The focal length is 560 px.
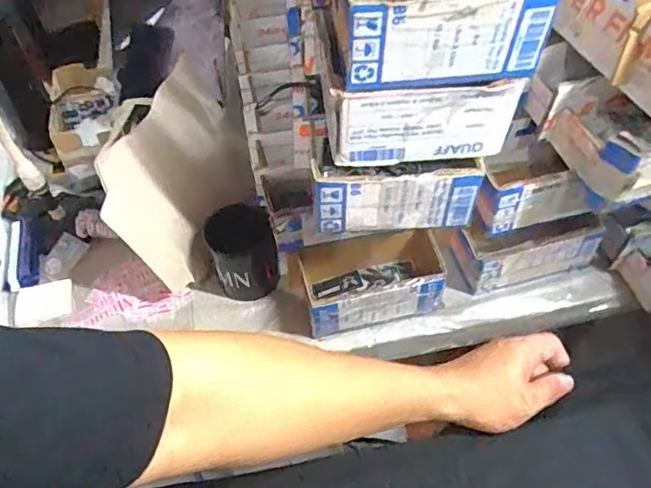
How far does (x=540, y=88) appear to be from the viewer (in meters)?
0.623

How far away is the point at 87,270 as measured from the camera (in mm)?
759

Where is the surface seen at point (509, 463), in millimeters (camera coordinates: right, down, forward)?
(142, 170, 437)

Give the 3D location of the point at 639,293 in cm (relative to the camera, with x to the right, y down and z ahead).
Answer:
(35.7, 5.6, 65.3)

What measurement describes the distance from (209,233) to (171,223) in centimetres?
5.1

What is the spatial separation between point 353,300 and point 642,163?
30.1 cm

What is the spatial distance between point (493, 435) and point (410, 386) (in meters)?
0.095

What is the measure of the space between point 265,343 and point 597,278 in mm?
493

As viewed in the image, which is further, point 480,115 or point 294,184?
point 294,184

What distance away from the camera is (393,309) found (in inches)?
25.45

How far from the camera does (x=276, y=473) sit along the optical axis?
46.3 cm

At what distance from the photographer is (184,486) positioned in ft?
1.505

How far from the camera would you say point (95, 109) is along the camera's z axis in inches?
35.34

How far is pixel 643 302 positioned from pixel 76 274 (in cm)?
72.1

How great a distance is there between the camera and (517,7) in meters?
0.392

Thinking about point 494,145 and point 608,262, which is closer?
point 494,145

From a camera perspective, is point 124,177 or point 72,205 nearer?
point 124,177

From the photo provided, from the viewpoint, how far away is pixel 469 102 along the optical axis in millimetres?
455

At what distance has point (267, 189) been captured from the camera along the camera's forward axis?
0.646 metres

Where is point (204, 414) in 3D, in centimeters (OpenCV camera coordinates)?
(-7.4, 10.4, 33.7)

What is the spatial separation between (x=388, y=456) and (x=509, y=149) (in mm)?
409

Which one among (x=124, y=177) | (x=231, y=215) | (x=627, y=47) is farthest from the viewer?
(x=231, y=215)

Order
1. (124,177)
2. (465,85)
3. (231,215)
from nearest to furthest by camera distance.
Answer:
1. (465,85)
2. (124,177)
3. (231,215)
